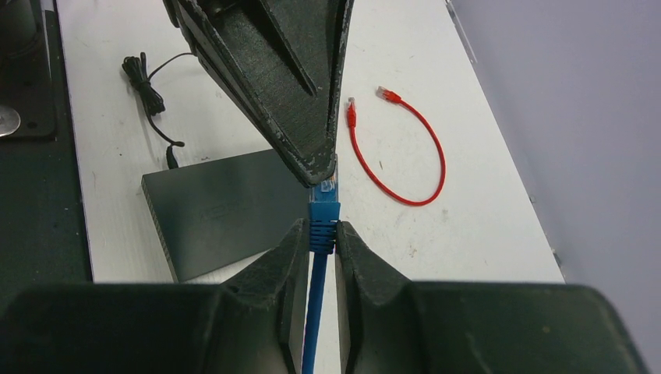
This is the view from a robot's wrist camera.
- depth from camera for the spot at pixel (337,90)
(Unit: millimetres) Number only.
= 135
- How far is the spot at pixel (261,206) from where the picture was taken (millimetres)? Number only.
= 337
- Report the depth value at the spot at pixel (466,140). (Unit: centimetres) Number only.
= 61.2
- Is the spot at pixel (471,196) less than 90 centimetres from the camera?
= Yes.
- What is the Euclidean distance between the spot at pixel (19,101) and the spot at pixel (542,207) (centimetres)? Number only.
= 79.8
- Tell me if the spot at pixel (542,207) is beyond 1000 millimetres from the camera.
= No.
